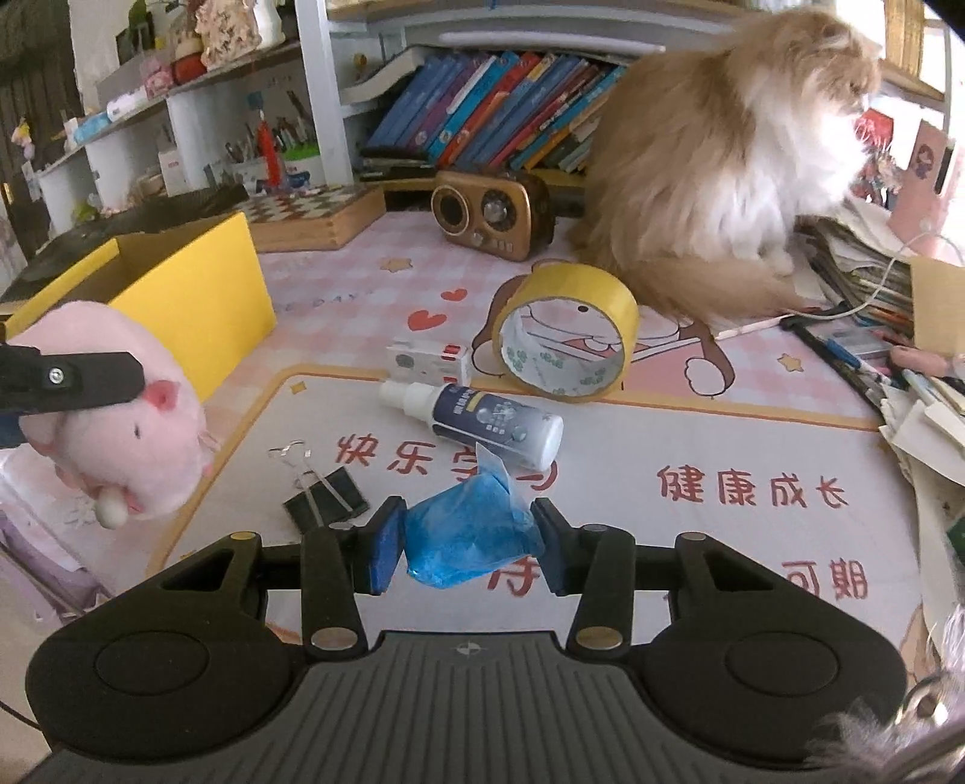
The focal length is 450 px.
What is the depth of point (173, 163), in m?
0.748
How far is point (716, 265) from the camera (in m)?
0.362
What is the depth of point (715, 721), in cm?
3.7
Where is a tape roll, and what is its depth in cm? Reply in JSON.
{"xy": [567, 332], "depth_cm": 35.4}
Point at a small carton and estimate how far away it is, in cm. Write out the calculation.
Position in the image: (429, 360)
Edge pixels: (386, 363), (470, 363)
Span in pixels = 470 - 386 = 84 px
Real span ~ 5.9 cm
Depth = focal length * real span / span in pixels = 450 * 5.9 / 84 = 31.6 cm
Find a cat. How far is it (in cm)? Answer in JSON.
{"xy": [712, 163], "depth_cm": 31.6}
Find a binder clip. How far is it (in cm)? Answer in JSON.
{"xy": [326, 501], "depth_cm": 22.8}
